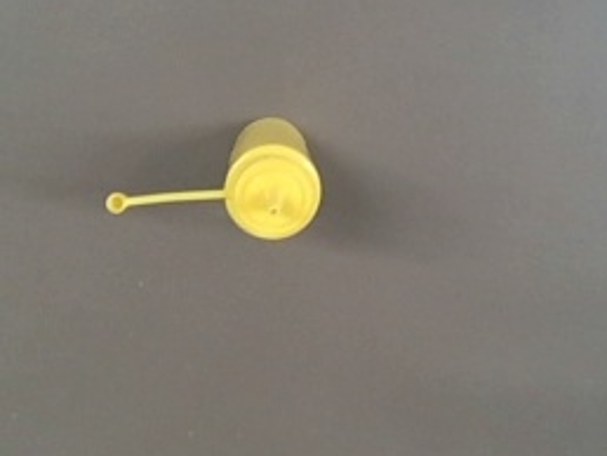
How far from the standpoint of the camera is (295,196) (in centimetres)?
44.2

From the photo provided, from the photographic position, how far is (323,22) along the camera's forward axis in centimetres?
57.3

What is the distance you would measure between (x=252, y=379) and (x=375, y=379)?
0.272ft

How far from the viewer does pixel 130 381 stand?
2.041ft

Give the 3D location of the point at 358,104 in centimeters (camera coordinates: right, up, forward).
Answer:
(3.5, 8.0, 58.5)

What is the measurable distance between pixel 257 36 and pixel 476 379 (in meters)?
0.273

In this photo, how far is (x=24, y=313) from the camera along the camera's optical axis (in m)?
0.610

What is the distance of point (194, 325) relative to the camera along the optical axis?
61.4cm

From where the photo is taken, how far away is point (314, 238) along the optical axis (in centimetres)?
60.3

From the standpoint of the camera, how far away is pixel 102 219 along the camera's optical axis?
1.958 feet

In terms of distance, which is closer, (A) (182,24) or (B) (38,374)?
(A) (182,24)

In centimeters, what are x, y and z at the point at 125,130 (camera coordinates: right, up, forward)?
(-11.5, 6.4, 58.4)

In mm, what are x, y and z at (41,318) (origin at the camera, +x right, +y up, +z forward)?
(-177, -61, 610)

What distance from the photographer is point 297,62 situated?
578 millimetres

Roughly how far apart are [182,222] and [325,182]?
3.85 inches

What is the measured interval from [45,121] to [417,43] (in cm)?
24.4

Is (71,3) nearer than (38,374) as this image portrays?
Yes

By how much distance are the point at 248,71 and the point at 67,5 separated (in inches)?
4.81

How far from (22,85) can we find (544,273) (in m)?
0.364

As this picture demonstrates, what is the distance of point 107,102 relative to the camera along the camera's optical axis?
1.902 ft
